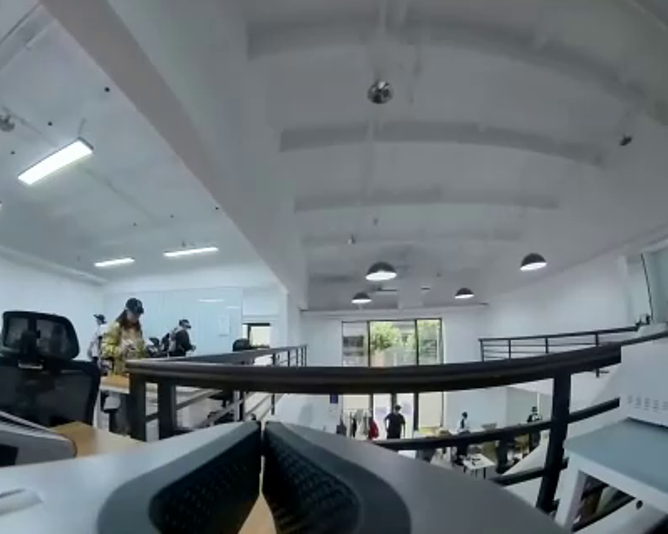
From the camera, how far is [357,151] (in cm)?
379.3

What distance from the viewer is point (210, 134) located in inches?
52.95

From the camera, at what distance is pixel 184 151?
1.29 meters

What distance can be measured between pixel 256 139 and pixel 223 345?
4167 millimetres

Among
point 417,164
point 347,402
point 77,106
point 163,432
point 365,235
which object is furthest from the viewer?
point 347,402

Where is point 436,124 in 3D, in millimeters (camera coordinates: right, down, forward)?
(1492, -1997, 3467)

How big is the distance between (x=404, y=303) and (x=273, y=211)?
16.026 ft

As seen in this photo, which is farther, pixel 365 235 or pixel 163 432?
pixel 365 235

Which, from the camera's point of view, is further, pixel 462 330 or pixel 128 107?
pixel 462 330

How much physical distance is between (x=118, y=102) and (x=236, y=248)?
3.85 m

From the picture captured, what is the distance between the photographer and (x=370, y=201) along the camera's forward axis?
4.94 m

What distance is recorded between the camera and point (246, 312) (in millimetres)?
5414

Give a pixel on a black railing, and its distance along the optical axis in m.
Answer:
(436, 372), 0.729 m

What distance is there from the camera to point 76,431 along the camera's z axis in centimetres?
46.9

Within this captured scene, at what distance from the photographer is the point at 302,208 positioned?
4916 millimetres

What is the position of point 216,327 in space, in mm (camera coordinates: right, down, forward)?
(-2521, 1291, 4991)

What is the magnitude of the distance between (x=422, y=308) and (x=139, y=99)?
7.18 meters

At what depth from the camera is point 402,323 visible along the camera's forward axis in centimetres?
686.6
